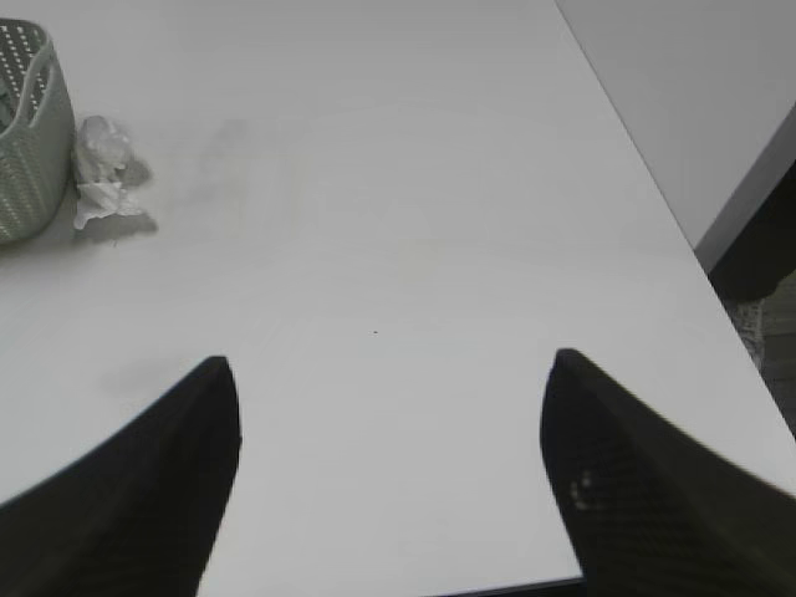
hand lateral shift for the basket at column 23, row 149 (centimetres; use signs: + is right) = -22
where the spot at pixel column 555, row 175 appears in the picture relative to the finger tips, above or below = above
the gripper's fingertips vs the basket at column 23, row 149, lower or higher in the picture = lower
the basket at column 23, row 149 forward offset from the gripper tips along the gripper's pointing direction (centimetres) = 27
